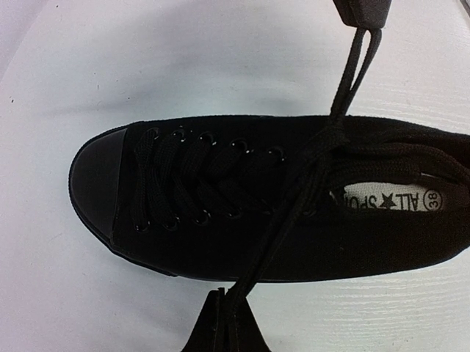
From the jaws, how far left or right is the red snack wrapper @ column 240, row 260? No red snack wrapper in view, so I can't say.
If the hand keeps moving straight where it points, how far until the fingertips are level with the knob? There isn't a knob in this view.
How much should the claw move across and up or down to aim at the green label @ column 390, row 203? I can't see the green label here.
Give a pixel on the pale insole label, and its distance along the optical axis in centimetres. column 389, row 199, 8.5 centimeters
